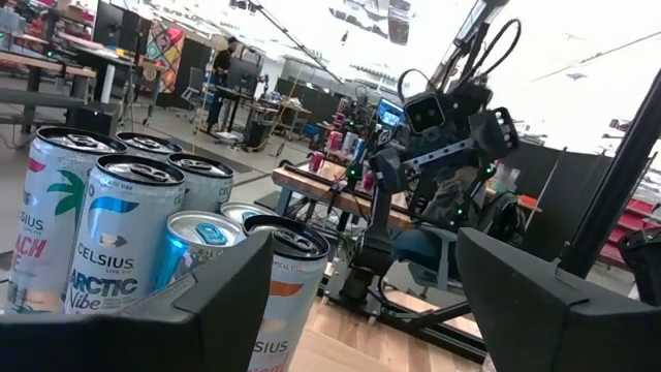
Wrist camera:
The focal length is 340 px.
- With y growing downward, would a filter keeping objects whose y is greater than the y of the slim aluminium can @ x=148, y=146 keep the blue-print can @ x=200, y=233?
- yes
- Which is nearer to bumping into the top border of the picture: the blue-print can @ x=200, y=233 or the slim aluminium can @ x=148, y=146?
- the slim aluminium can
